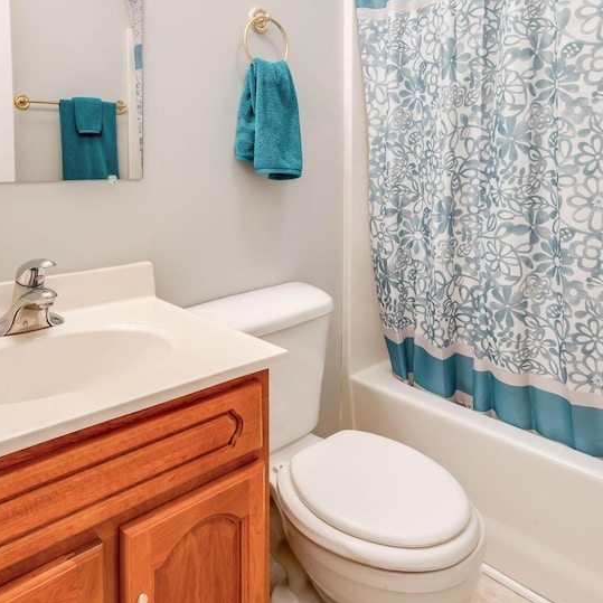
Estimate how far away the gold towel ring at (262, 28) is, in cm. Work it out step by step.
Opposite edges: (252, 9), (252, 61)
Real size ≈ 14.5 cm
Size in the image = 61 − 9 = 52 px
Focal length ≈ 570 px
Depth = focal length × real size / size in the image = 570 × 14.5 / 52 = 158.9 cm
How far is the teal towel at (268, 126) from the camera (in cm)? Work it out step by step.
Opposite edges: (272, 60), (272, 180)
Real size ≈ 32.3 cm
Size in the image = 180 − 60 = 120 px
Depth = focal length × real size / size in the image = 570 × 32.3 / 120 = 153.4 cm
